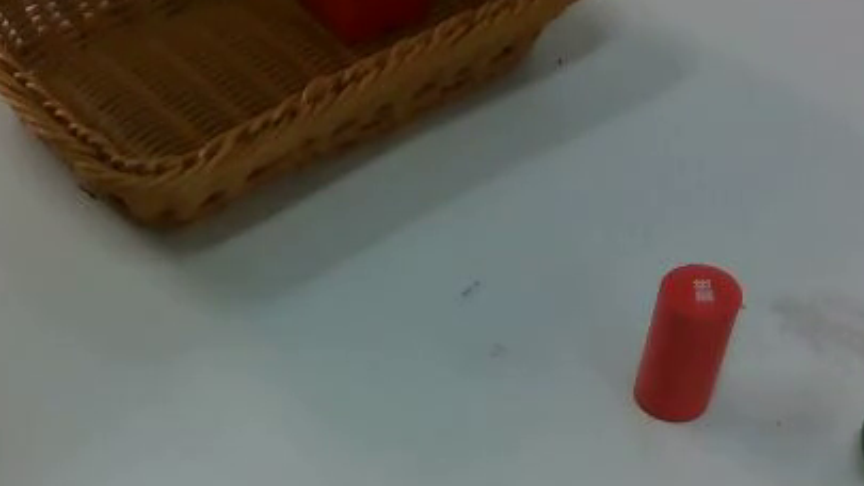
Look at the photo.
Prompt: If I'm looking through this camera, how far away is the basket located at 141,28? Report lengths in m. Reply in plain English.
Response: The camera is separated from the basket located at 141,28 by 0.677 m.

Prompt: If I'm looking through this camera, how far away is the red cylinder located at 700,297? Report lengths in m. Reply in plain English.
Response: The camera is separated from the red cylinder located at 700,297 by 0.476 m.

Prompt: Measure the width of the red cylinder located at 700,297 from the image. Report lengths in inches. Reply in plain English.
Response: In reality, the red cylinder located at 700,297 is 1.1 in wide.

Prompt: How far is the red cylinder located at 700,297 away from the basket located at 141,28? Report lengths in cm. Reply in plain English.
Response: Going straight from the red cylinder located at 700,297 to the basket located at 141,28 covers 34.0 cm.

